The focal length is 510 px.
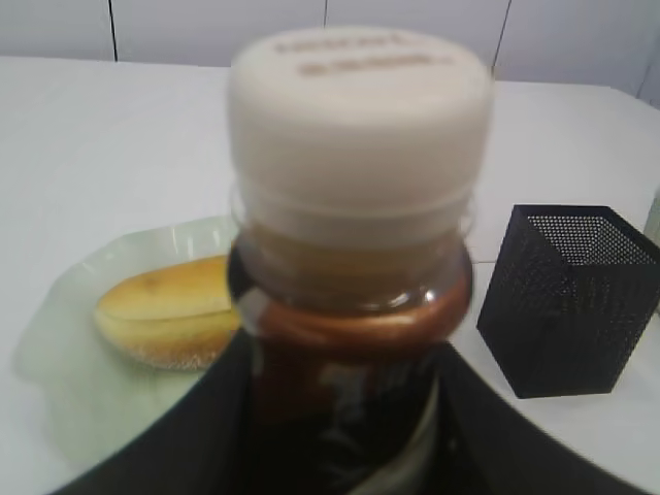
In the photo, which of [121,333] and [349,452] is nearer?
[349,452]

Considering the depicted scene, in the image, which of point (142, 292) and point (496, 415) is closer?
point (496, 415)

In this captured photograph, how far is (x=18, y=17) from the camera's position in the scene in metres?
0.93

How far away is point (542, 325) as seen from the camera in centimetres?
31.2

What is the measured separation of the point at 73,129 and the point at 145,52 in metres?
0.40

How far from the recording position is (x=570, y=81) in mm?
1229

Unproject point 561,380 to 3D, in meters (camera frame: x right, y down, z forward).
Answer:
(0.152, 0.099, 0.337)

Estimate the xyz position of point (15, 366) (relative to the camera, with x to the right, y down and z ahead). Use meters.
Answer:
(-0.159, 0.069, 0.258)

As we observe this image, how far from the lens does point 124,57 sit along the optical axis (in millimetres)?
992

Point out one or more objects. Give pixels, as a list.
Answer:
- white cap (360,112)

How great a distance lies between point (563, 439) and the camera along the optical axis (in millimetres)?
315

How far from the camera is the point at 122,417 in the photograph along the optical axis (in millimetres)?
287

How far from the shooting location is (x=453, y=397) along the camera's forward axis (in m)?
0.09

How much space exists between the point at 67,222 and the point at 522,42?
1040 millimetres

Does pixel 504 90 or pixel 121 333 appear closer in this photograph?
pixel 121 333

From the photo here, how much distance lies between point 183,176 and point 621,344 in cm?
45.1

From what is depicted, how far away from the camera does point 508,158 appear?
0.71 m

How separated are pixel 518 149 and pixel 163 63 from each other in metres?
0.66
